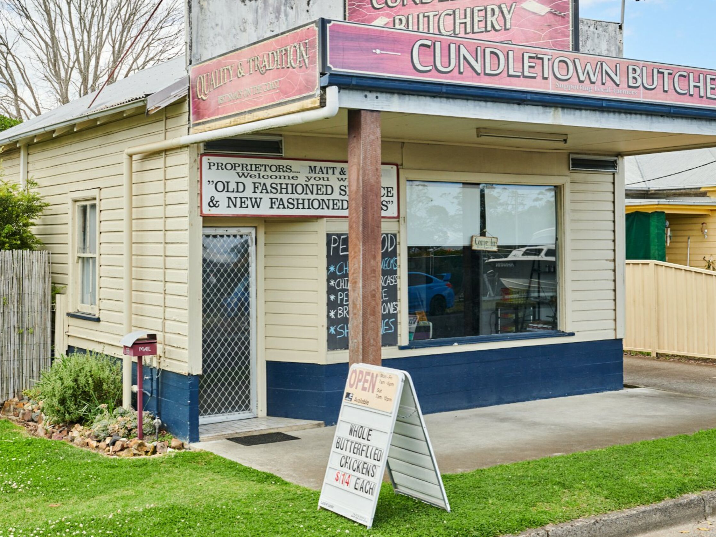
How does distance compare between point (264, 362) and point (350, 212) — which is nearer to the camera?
point (350, 212)

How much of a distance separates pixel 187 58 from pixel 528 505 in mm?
5481

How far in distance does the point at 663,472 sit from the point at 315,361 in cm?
370

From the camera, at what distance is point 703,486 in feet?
22.8

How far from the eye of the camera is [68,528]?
5.84 metres

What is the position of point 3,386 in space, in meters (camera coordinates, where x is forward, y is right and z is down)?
(10.72, -4.39, 1.46)

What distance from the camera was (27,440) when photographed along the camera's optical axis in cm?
871

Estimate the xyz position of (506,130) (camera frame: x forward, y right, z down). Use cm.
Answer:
(927, 159, -149)

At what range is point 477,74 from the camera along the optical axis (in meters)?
7.43

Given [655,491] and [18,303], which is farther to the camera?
[18,303]

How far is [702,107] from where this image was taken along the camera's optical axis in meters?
8.98

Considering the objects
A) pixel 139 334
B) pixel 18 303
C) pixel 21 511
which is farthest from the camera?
pixel 18 303

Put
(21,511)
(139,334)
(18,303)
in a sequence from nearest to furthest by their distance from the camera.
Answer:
(21,511) < (139,334) < (18,303)

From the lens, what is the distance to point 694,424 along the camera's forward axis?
30.9 ft

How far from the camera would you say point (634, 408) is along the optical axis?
1041 cm

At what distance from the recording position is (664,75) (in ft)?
28.6

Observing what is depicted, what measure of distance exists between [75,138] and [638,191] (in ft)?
45.7

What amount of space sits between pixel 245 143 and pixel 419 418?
3888mm

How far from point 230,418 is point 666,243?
48.6 ft

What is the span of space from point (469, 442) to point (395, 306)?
1.95m

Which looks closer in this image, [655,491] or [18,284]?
[655,491]

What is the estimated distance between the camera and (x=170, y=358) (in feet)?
28.9

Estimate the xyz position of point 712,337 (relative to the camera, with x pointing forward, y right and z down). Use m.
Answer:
(14.32, 5.82, 1.12)
